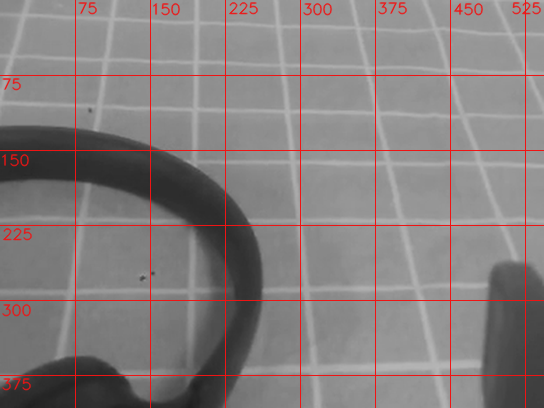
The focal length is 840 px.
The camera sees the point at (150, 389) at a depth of 0.333 m.
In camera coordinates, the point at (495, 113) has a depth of 0.481 m.
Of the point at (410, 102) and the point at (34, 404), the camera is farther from the point at (410, 102).
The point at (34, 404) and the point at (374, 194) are 0.217 m apart.
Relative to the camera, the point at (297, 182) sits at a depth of 0.425 m.
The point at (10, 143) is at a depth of 0.402 m.
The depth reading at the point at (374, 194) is 0.423 m.
